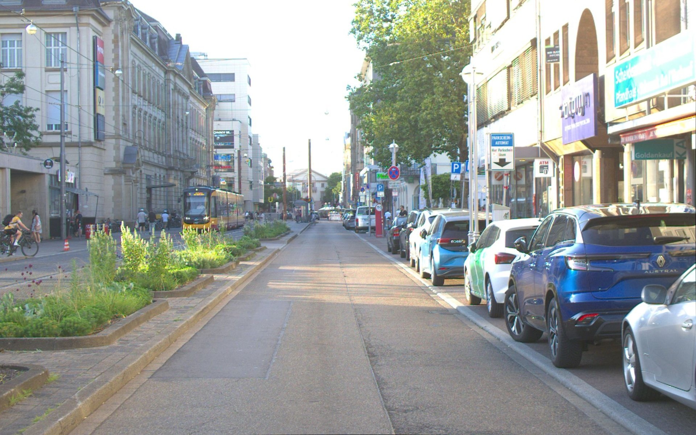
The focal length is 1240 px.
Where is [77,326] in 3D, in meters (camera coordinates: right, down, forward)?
(-2.95, 1.24, 13.64)

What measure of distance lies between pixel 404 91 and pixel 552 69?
37.3 metres

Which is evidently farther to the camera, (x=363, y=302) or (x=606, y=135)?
(x=606, y=135)

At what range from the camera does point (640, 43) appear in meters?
28.3

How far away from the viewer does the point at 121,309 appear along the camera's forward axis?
16.3m

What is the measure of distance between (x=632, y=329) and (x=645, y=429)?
1.46 meters

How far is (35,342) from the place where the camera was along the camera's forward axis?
13.2 meters

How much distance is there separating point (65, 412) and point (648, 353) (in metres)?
4.55

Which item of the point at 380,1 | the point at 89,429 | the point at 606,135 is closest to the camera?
the point at 89,429

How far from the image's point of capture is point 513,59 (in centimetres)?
4646

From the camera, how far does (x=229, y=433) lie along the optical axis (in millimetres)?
8887

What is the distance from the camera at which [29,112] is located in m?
78.2

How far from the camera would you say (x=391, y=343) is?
15.3 meters

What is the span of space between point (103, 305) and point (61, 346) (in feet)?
8.74

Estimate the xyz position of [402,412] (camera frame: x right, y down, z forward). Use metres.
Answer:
(0.45, 1.59, 9.94)

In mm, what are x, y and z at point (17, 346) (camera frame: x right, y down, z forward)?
(-3457, 1402, 13107)

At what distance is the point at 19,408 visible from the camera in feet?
30.2

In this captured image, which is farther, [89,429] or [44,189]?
[44,189]

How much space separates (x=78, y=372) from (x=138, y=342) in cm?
262

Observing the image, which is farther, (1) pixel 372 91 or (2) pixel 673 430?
(1) pixel 372 91

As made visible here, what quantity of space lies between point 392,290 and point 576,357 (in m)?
13.7

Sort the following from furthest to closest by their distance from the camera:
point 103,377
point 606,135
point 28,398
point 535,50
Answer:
point 535,50, point 606,135, point 103,377, point 28,398

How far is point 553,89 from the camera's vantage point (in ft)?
126
